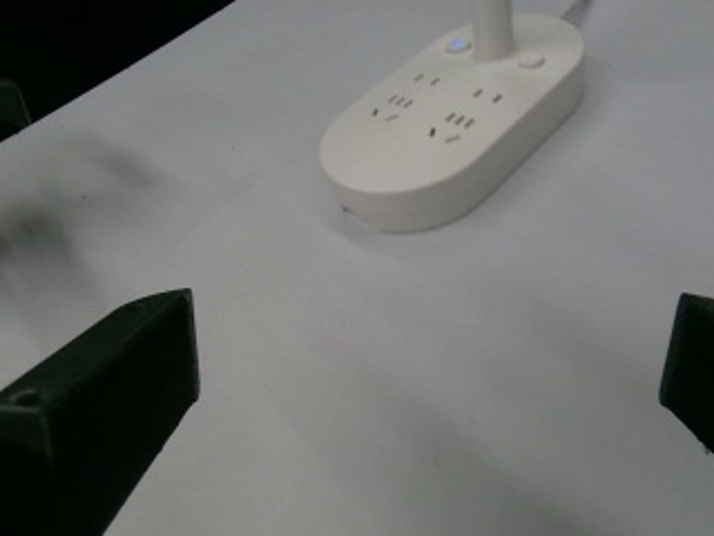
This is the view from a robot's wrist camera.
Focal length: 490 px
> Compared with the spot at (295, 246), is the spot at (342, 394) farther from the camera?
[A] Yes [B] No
B
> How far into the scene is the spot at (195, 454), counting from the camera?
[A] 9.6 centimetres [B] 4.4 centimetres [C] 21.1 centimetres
C
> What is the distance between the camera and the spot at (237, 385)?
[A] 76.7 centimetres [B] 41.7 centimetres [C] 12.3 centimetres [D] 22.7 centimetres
D
